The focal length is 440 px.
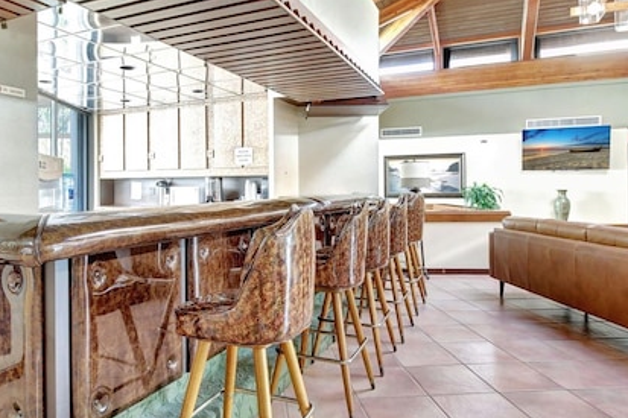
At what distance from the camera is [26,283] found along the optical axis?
1.17 m

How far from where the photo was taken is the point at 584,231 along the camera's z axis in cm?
383

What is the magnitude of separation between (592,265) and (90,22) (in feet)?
13.3

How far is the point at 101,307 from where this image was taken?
1321mm

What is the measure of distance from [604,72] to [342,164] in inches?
201

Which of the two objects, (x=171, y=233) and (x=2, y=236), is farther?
(x=171, y=233)

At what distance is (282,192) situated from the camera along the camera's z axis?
17.1ft

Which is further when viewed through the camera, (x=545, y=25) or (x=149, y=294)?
(x=545, y=25)

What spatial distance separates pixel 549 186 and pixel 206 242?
7.45 meters

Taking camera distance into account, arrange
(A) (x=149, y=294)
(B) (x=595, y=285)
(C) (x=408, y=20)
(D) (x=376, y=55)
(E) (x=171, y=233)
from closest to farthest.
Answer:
(E) (x=171, y=233), (A) (x=149, y=294), (B) (x=595, y=285), (D) (x=376, y=55), (C) (x=408, y=20)

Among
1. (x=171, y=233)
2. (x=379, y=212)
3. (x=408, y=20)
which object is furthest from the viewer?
(x=408, y=20)

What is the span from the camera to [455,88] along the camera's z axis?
26.5ft

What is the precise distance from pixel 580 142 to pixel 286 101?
5.28 m

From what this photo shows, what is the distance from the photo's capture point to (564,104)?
25.8ft

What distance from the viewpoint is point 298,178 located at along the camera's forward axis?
556cm

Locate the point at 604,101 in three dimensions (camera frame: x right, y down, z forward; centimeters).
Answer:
(466, -177, 774)

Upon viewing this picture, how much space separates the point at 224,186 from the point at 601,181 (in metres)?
6.12

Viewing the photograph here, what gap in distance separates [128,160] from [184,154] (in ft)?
3.22

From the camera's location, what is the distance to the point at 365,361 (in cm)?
252

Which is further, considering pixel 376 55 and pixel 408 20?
pixel 408 20

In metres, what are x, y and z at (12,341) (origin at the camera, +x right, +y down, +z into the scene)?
(-0.87, 0.38, 1.19)

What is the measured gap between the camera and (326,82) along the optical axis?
4.04 metres

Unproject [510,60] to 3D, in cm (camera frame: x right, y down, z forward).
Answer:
(341, -265, 818)
